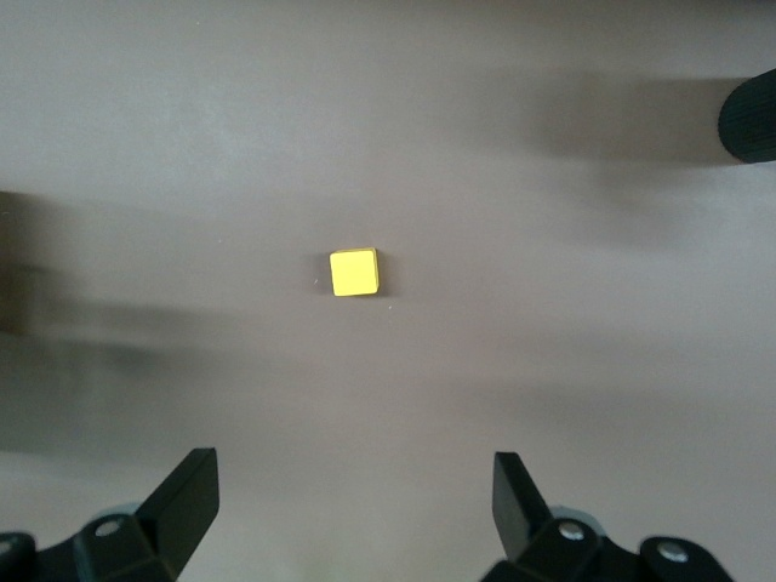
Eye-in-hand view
Along the gripper's pointing direction, the yellow block near (353,270) lies ahead of the fingertips by 0.381 m.
